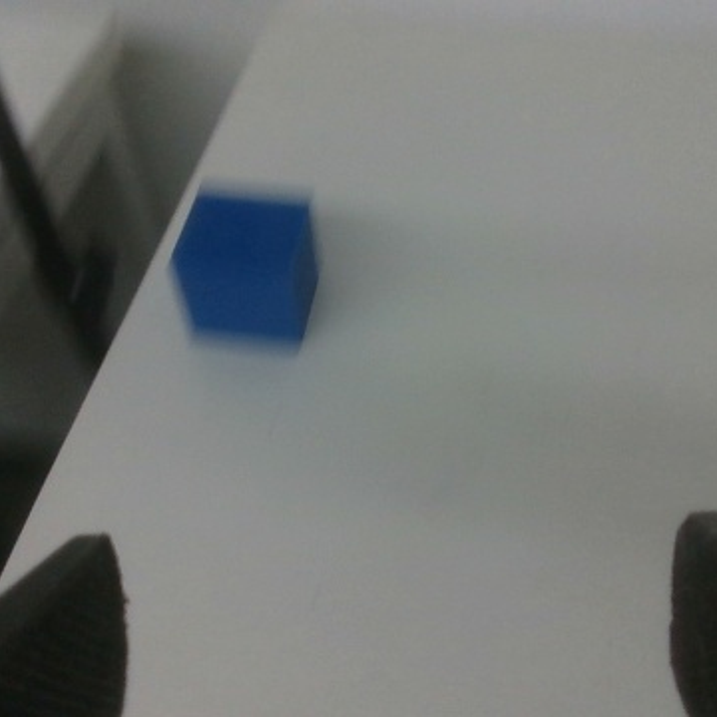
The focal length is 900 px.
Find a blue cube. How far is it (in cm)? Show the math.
Location: (247, 267)
Endpoints: (239, 339), (251, 194)
Size in pixels = √((251 − 239)² + (339 − 194)²) = 145 px
True size ≈ 6.5 cm
Depth = focal length × true size ÷ size in pixels = 900 × 6.5 ÷ 145 = 40.3 cm
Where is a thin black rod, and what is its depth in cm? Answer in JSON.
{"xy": [2, 138], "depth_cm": 44.7}
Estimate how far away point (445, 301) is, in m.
0.423
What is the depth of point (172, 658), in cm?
32.2
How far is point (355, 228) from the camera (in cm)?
45.7
